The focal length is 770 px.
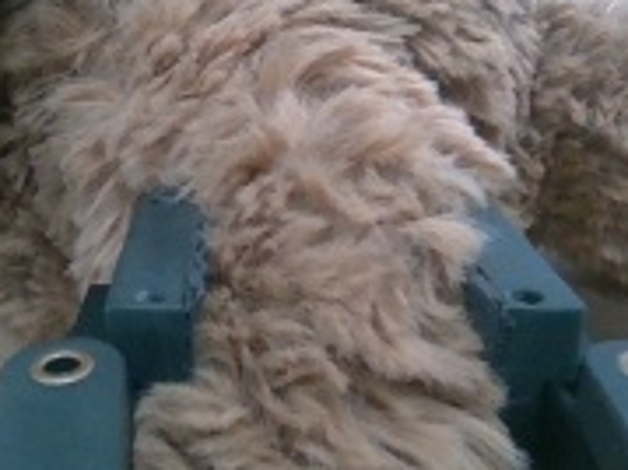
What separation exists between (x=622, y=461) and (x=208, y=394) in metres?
0.036

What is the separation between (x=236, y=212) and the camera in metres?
0.083

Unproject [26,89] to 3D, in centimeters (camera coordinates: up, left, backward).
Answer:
(2.1, 4.2, -10.6)

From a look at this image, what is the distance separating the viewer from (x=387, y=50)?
0.310 feet

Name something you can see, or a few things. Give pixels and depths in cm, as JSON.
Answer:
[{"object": "plush toy", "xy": [275, 5], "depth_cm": 9.3}]

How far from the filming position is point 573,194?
0.509 ft

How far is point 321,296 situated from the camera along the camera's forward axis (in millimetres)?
79

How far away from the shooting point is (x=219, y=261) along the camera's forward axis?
0.082 m

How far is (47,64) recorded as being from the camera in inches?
4.07

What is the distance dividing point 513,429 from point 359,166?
3.1 centimetres

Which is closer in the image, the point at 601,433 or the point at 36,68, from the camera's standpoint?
the point at 601,433

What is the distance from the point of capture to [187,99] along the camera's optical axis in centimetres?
9.1

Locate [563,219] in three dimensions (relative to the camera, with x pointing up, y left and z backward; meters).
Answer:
(0.003, -0.051, -0.163)

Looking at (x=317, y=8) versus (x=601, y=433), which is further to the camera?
(x=317, y=8)

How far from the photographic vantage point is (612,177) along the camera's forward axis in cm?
14.6

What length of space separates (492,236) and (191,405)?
0.123 feet
